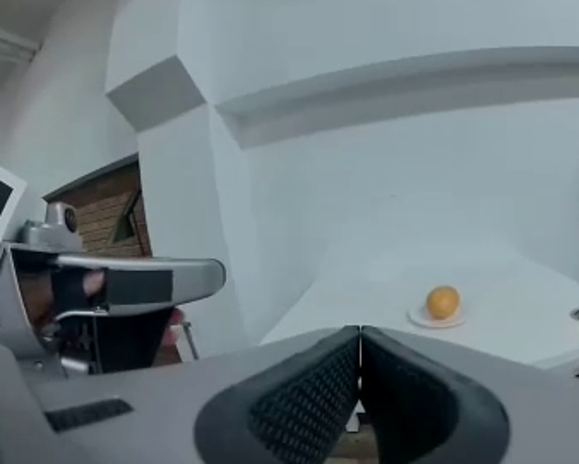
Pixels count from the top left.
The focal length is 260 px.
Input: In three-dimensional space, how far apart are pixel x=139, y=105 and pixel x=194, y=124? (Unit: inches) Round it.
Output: 11 inches
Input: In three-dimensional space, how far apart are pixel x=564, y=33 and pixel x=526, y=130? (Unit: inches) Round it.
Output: 16 inches
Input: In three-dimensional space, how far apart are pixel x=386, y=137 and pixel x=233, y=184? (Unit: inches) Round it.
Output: 24 inches
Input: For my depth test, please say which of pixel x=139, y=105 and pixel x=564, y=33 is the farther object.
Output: pixel x=139, y=105
